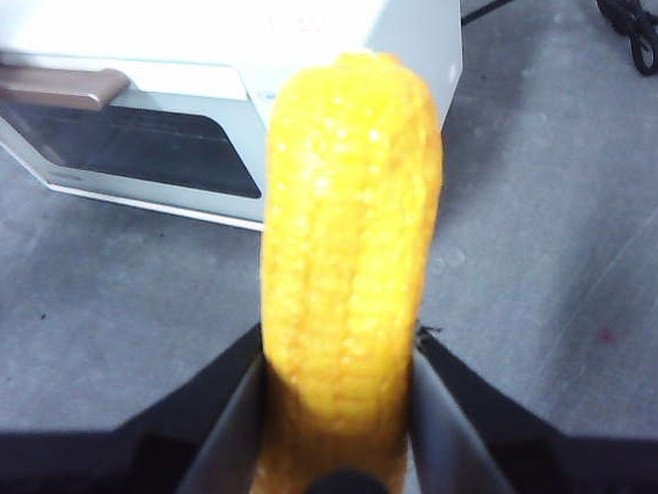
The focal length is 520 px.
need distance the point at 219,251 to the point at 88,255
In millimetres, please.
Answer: ~134 mm
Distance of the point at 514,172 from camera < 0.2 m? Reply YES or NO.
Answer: NO
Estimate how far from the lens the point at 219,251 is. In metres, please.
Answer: ~0.465 m
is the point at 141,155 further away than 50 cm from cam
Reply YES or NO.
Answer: NO
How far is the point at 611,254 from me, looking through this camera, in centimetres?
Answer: ~37.4 cm
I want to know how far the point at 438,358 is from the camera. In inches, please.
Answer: ~4.3 in
